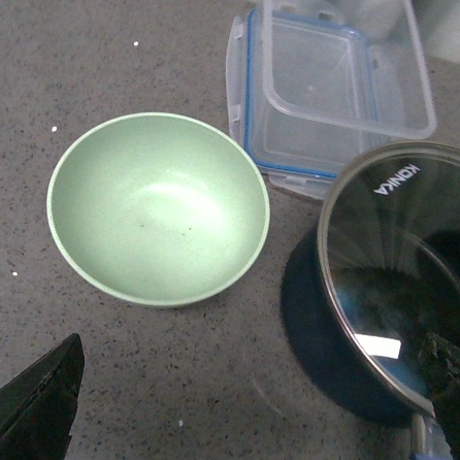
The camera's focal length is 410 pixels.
Camera view: the green bowl near (x=158, y=201) left or right of the gripper?
Answer:
Left for the green bowl near (x=158, y=201).
